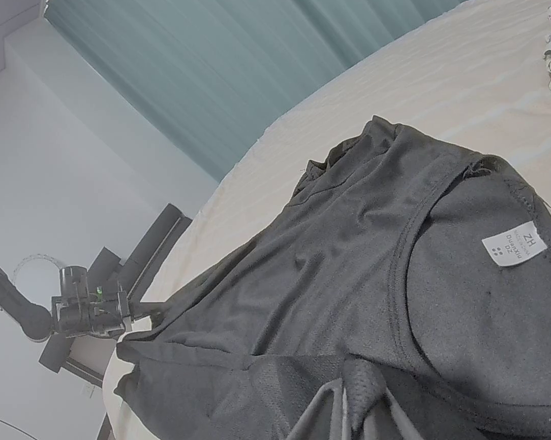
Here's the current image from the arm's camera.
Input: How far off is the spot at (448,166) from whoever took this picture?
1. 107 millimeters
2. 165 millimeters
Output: 2
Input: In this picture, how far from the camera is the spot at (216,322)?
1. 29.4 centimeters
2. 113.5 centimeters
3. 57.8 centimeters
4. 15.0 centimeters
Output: 1
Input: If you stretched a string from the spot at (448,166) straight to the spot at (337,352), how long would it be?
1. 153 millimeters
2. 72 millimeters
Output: 1
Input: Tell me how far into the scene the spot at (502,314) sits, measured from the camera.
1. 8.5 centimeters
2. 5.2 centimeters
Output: 1
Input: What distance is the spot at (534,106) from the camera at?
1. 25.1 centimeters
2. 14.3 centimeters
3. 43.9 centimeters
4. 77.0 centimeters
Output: 2
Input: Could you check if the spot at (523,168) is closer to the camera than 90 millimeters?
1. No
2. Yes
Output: 1
